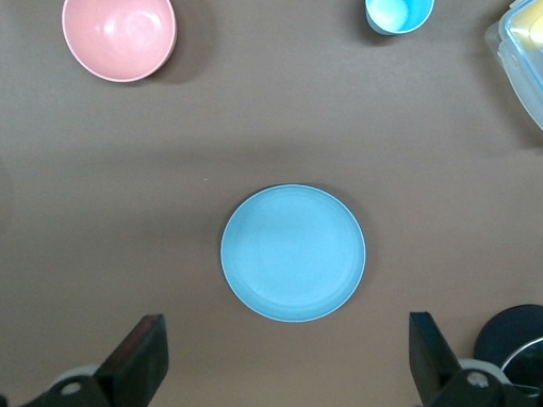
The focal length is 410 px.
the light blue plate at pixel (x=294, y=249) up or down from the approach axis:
Down.
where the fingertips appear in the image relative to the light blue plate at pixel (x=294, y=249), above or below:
Below.
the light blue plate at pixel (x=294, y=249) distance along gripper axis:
41 cm.
